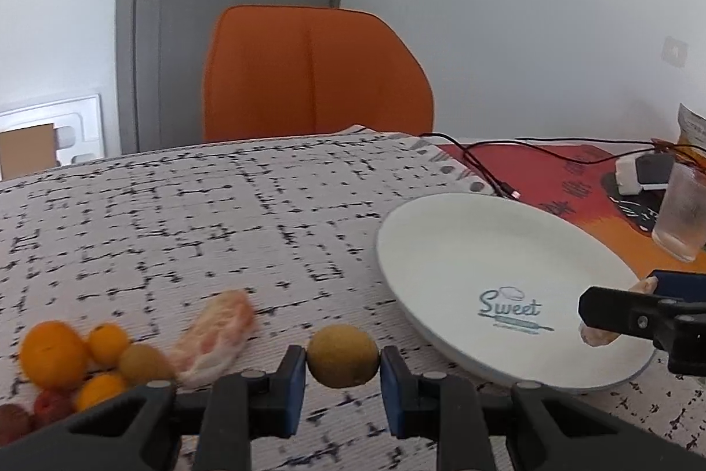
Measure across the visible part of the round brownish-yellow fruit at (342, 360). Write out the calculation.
True size ≈ 2.3 cm
Endpoints: (341, 323), (344, 388)
Apparent size = √((344 − 341)² + (388 − 323)²) = 65 px
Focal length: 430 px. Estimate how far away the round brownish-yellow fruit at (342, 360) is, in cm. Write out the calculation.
Distance from the camera = focal length × true size / apparent size = 430 × 2.3 / 65 = 15.2 cm
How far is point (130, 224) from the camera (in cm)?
31.3
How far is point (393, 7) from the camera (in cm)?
128.8
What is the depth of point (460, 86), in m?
1.125
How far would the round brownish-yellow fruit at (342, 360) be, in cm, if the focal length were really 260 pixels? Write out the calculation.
Distance from the camera = focal length × true size / apparent size = 260 × 2.3 / 65 = 9.2 cm
